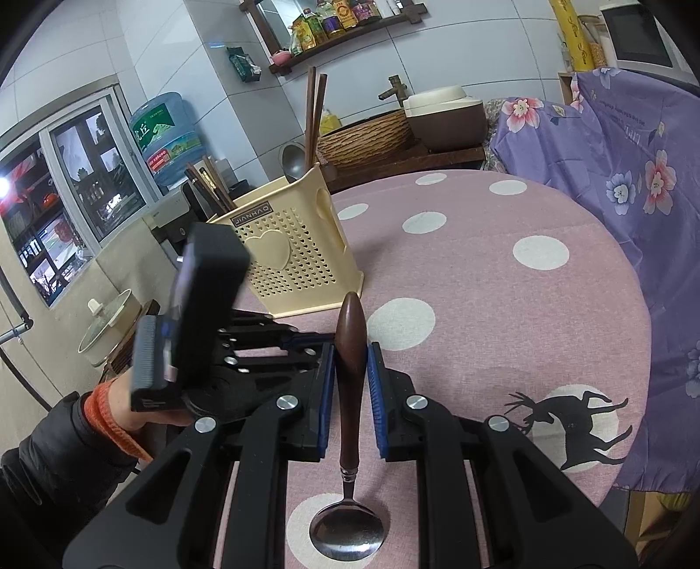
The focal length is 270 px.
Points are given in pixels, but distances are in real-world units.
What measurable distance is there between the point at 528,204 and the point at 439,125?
418 mm

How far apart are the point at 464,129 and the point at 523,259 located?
1.745 feet

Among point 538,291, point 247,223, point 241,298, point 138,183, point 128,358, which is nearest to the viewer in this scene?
point 538,291

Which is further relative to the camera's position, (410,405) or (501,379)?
(501,379)

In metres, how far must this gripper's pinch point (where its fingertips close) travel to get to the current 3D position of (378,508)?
0.115

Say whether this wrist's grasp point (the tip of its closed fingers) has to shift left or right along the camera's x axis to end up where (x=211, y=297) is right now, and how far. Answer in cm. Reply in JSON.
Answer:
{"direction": "left", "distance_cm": 6.6}

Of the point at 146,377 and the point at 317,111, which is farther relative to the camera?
the point at 317,111

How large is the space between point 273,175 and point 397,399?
111.0 cm

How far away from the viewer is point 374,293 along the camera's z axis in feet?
1.029

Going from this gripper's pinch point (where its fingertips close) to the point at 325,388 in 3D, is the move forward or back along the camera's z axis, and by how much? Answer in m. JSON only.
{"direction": "back", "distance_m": 0.041}

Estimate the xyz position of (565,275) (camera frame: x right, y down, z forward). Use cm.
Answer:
(22.0, -0.7, 21.2)

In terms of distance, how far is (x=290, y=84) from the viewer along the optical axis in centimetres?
103.8

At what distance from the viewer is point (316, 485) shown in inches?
6.26

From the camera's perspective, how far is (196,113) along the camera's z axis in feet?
2.777

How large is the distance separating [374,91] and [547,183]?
0.846 metres

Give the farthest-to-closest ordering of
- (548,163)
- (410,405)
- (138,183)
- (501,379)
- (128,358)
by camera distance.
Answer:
(138,183)
(548,163)
(128,358)
(501,379)
(410,405)

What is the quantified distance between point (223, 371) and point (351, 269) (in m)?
0.208

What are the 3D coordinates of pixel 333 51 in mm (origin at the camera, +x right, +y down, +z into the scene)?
(-79, -1040, 880)

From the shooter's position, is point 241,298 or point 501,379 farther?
point 241,298

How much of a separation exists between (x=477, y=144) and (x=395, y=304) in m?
0.624

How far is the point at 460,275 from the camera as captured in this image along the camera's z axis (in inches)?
11.00

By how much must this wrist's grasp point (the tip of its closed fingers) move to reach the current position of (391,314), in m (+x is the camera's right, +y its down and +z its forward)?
(0.041, -0.003, 0.146)

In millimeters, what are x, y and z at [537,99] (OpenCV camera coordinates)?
(519, -508, 478)

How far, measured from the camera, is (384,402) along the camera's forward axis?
0.258 ft

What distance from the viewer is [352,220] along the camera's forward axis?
510 millimetres

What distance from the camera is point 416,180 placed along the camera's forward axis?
55.9 centimetres

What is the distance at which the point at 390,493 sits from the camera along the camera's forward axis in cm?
13.8
